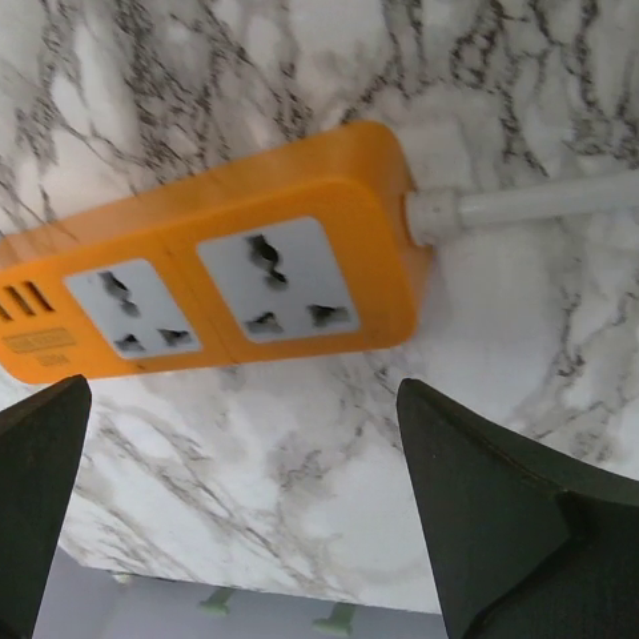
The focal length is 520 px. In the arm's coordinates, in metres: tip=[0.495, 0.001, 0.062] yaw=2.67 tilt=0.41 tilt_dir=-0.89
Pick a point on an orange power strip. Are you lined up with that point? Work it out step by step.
Orange power strip: pixel (278, 253)
Where the gripper would land: (254, 372)
Gap right in the image ≈ 0.007 m
Gap up in the image ≈ 0.043 m
Image right, in the arm's axes = (cos(yaw), sin(yaw)) = (cos(2.67), sin(2.67)) = (-0.891, 0.454)
Image up, in the arm's axes = (-sin(yaw), cos(yaw)) = (-0.454, -0.891)
Move = gap right × image right + gap up × image up = 0.007 × (-0.891, 0.454) + 0.043 × (-0.454, -0.891) = (-0.026, -0.035) m
Target = tip + move = (0.495, 0.001) + (-0.026, -0.035) = (0.469, -0.034) m
Length of the move = √((-0.026)² + (-0.035)²) = 0.044 m
Lined up (within 0.02 m)? 0.044 ≥ 0.02, so no
